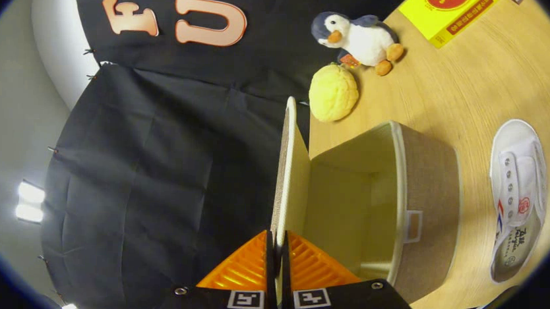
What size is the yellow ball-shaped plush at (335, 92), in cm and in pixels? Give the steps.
Actual size: about 13.8 cm
Edges: (308, 92), (359, 92)
Size in pixels = 359 - 308 = 51 px
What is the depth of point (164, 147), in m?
0.984
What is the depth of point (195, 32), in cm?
75.6
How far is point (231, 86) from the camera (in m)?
1.123
